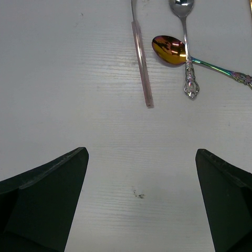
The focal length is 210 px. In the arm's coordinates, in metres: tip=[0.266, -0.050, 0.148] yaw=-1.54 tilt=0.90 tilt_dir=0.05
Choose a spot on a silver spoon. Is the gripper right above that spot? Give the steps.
Silver spoon: pixel (185, 31)
Where the gripper would land: (147, 143)
Error right in the picture ≈ 0.052 m
Error up in the picture ≈ 0.151 m
Picture right, in the arm's axes = (cos(yaw), sin(yaw)) = (cos(-1.54), sin(-1.54)) = (0.031, -1.000)
Picture up, in the arm's axes = (-sin(yaw), cos(yaw)) = (1.000, 0.031)
Move = error right × picture right + error up × picture up = 0.052 × (0.031, -1.000) + 0.151 × (1.000, 0.031) = (0.153, -0.047) m
New position = tip + move = (0.266, -0.050) + (0.153, -0.047) = (0.419, -0.097) m
Distance to move = √(0.153² + (-0.047)²) = 0.160 m
Lined up (within 0.02 m)? 0.160 ≥ 0.02, so no
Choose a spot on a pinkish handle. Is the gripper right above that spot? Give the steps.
Pinkish handle: pixel (142, 63)
Where the gripper would land: (147, 143)
Error right in the picture ≈ -0.007 m
Error up in the picture ≈ 0.109 m
Picture right, in the arm's axes = (cos(yaw), sin(yaw)) = (cos(-1.54), sin(-1.54)) = (0.031, -1.000)
Picture up, in the arm's axes = (-sin(yaw), cos(yaw)) = (1.000, 0.031)
Move = error right × picture right + error up × picture up = -0.007 × (0.031, -1.000) + 0.109 × (1.000, 0.031) = (0.109, 0.010) m
New position = tip + move = (0.266, -0.050) + (0.109, 0.010) = (0.375, -0.040) m
Distance to move = √(0.109² + 0.010²) = 0.109 m
Lined up (within 0.02 m)? 0.109 ≥ 0.02, so no
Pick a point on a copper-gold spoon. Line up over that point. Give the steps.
Copper-gold spoon: pixel (168, 50)
Where the gripper would land: (147, 143)
Error right in the picture ≈ 0.028 m
Error up in the picture ≈ 0.121 m
Picture right, in the arm's axes = (cos(yaw), sin(yaw)) = (cos(-1.54), sin(-1.54)) = (0.031, -1.000)
Picture up, in the arm's axes = (-sin(yaw), cos(yaw)) = (1.000, 0.031)
Move = error right × picture right + error up × picture up = 0.028 × (0.031, -1.000) + 0.121 × (1.000, 0.031) = (0.122, -0.024) m
New position = tip + move = (0.266, -0.050) + (0.122, -0.024) = (0.388, -0.074) m
Distance to move = √(0.122² + (-0.024)²) = 0.124 m
Lined up already (within 0.02 m)? 0.124 ≥ 0.02, so no
